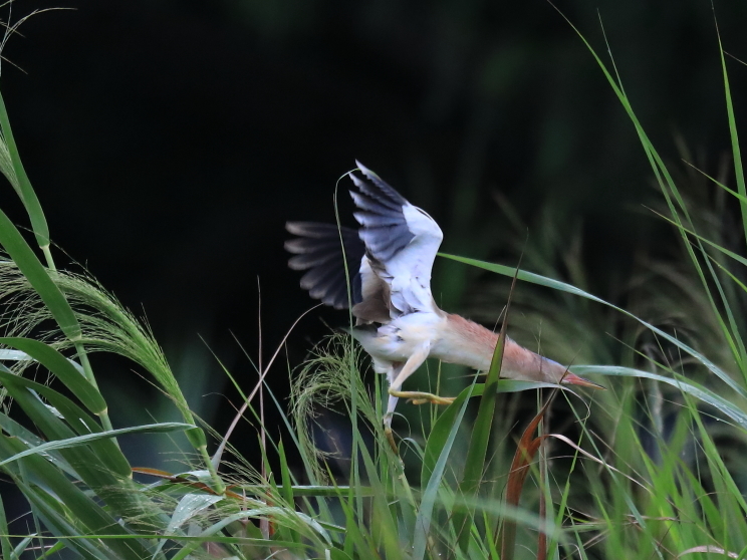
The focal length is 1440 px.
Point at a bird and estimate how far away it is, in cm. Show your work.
Position in the image: (399, 293)
Edge pixels: (287, 222), (599, 388)
Span in pixels = sqrt((599 - 287)**2 + (388 - 222)**2) = 353 px
Real span ~ 45.0 cm
Distance = focal length * real span / span in pixels = 1440 * 45.0 / 353 = 183.6 cm
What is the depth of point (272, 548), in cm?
153.2
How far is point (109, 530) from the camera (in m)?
1.496
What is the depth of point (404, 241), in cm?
184.0
